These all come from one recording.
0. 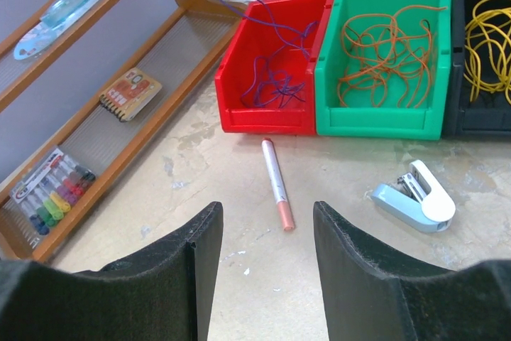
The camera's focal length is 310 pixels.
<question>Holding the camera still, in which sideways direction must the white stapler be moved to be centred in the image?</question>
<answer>Left</answer>
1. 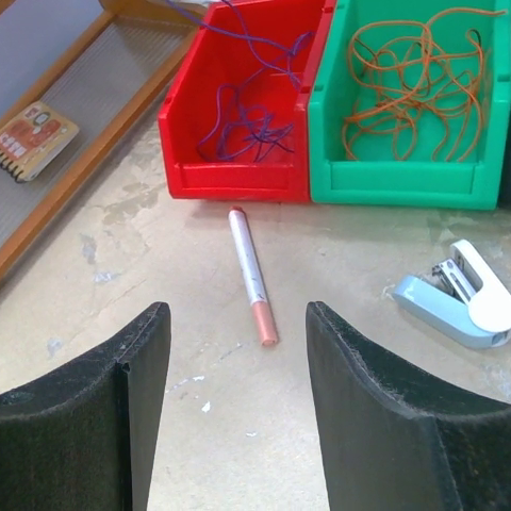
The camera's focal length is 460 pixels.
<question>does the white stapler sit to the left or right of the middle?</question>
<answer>Right</answer>
